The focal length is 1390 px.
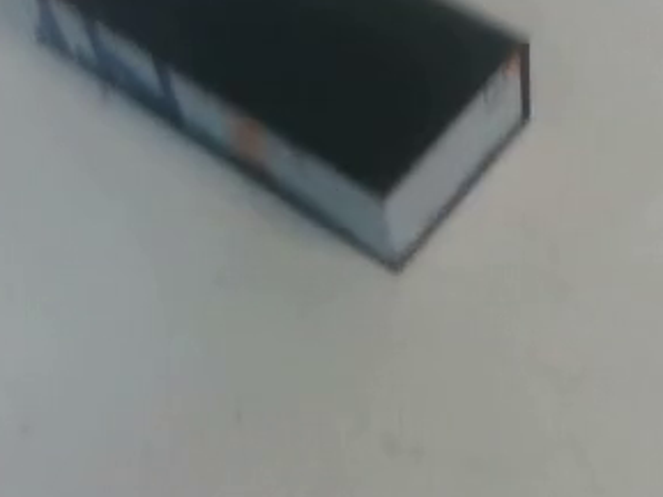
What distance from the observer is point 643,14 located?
476 millimetres

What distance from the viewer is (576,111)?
46.1 centimetres

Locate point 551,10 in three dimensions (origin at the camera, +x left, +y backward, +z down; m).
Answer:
(-0.073, -0.490, -0.080)

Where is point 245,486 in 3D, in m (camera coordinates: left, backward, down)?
(0.026, -0.412, 0.071)

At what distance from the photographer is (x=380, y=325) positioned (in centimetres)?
43.2

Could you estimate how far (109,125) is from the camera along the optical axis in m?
0.49

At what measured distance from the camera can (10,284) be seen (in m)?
0.47

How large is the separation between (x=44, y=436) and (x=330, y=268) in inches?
4.13

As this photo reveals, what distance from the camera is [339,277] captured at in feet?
1.44

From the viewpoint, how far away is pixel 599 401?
1.345 ft

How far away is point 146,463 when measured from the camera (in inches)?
16.61

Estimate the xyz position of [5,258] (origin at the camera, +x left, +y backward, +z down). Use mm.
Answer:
(111, -470, 3)

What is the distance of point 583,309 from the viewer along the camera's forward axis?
42.3 centimetres

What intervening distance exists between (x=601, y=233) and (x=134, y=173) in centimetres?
15.5
